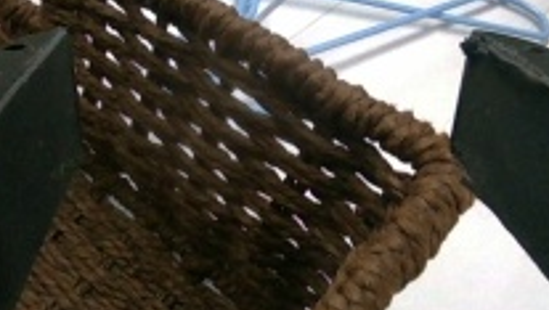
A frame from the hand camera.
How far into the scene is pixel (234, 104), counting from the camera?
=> The picture puts pixel (234, 104) at a depth of 153 mm.
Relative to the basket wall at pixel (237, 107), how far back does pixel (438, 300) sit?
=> The depth of pixel (438, 300) exceeds that of the basket wall at pixel (237, 107) by 79 mm.
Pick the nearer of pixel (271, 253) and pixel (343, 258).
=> For pixel (271, 253) versus pixel (343, 258), closer to the camera is pixel (343, 258).
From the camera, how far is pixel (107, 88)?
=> Pixel (107, 88) appears at a camera distance of 191 mm.
